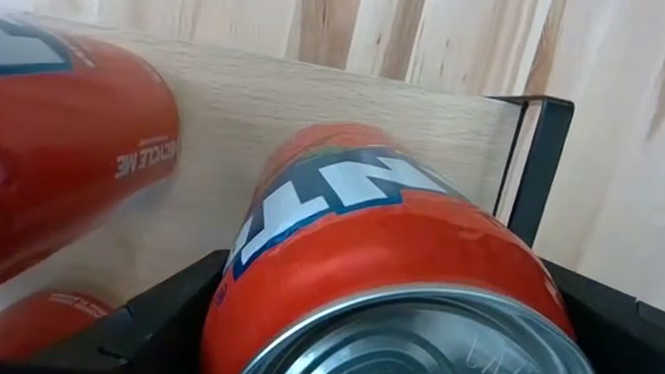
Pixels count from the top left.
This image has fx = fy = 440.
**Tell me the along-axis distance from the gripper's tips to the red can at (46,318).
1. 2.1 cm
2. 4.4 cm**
2.

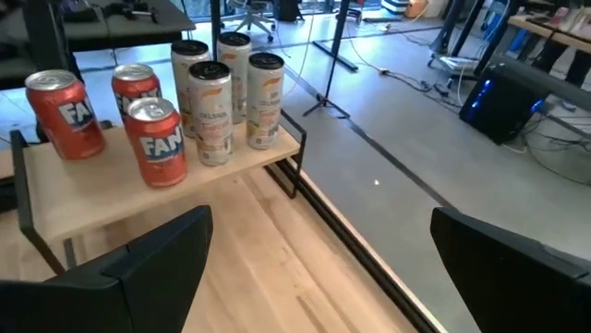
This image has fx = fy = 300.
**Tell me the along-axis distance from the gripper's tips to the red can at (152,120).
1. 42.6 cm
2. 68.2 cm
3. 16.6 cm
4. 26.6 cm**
4.

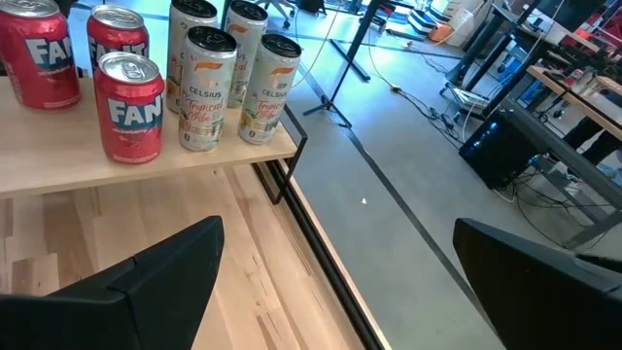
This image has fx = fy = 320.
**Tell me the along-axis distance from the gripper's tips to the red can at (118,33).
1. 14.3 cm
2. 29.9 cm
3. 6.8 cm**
2.

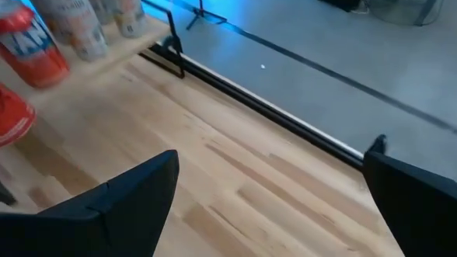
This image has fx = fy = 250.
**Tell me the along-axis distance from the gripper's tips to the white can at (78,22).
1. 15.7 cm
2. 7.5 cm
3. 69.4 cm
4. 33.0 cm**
4.

